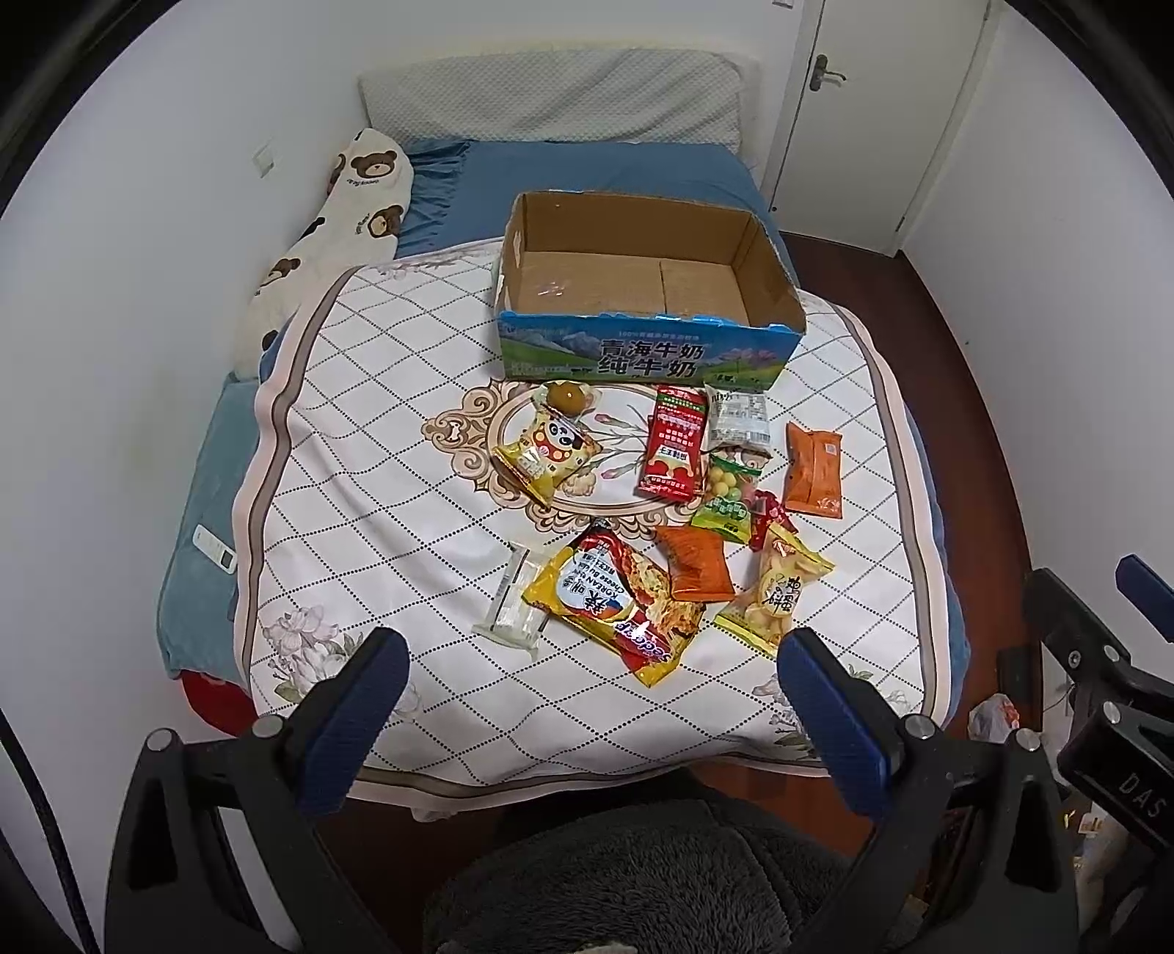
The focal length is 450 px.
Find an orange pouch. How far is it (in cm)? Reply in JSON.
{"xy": [694, 562], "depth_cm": 44.6}
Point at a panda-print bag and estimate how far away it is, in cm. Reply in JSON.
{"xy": [547, 452], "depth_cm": 47.0}
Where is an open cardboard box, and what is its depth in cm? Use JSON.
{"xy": [646, 346], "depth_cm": 43.9}
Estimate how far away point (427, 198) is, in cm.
118.3
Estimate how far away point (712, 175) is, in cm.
126.1
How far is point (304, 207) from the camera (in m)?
0.99
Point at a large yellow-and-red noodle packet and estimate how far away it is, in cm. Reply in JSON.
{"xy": [624, 602], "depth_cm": 42.7}
